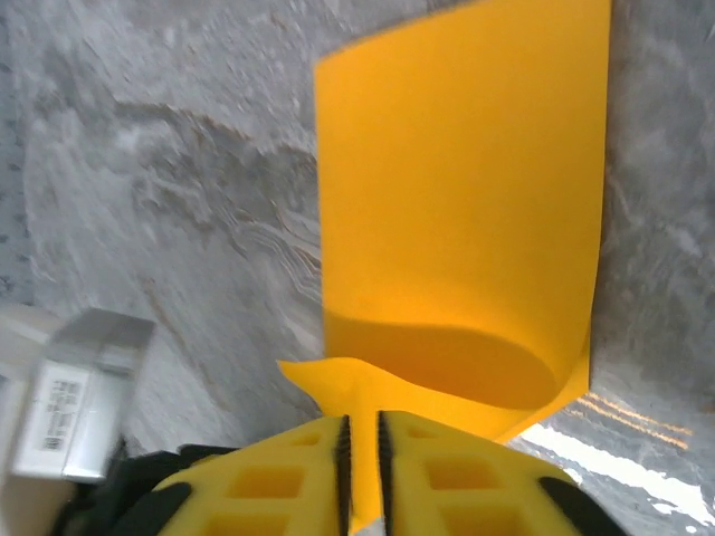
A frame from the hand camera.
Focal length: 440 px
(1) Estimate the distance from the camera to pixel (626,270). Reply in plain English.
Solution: The camera is 10.4 cm from pixel (626,270).
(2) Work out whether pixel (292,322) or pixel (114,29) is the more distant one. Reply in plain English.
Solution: Pixel (114,29) is farther.
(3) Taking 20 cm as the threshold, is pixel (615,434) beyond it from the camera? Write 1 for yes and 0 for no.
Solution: 0
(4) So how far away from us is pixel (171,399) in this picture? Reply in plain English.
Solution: I'd estimate 28.6 cm.
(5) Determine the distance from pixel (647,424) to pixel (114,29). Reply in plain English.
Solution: About 34.8 cm apart.
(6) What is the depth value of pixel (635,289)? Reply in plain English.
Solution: Pixel (635,289) sits about 10.3 cm away.
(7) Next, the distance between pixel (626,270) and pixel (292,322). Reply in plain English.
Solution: Looks like 13.0 cm.
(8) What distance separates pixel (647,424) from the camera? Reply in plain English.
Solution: About 10.4 cm from the camera.
